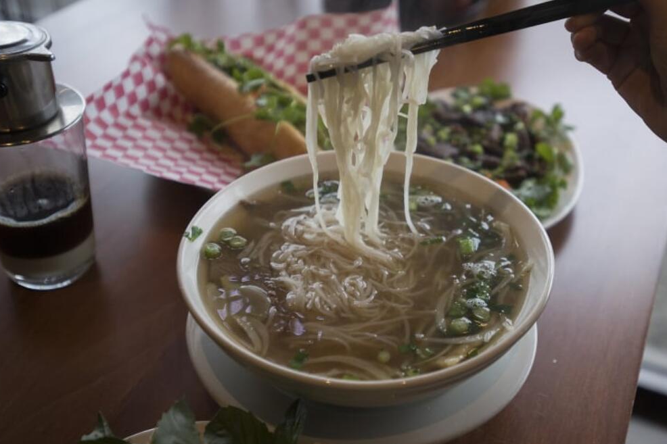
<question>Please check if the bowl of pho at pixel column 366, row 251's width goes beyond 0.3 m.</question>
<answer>no</answer>
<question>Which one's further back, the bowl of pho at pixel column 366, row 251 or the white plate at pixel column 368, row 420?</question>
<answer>The bowl of pho is further.</answer>
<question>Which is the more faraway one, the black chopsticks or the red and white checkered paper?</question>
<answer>The red and white checkered paper sits farther back.</answer>
